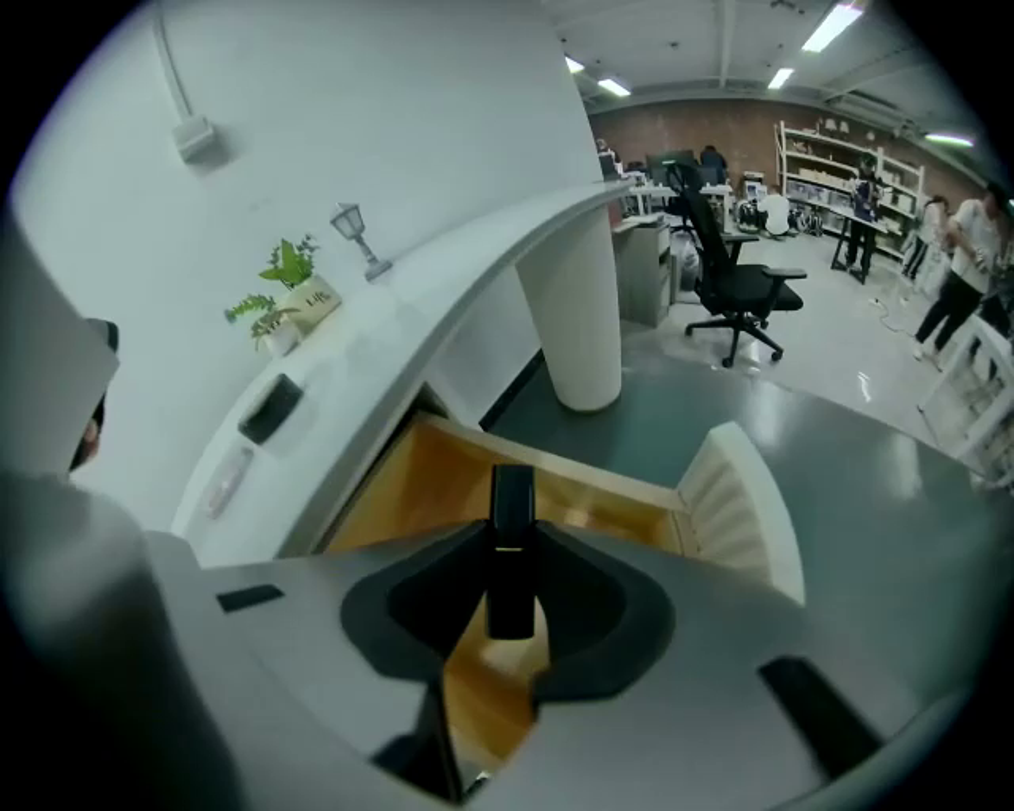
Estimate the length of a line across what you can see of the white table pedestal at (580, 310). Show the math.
Physical size ~ 26.0 cm
Edges: (532, 317), (619, 306)
Size in the image = sqrt((619 - 532)**2 + (317 - 306)**2) = 88 px
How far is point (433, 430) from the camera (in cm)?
26.3
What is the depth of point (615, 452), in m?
0.792
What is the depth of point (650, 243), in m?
1.153
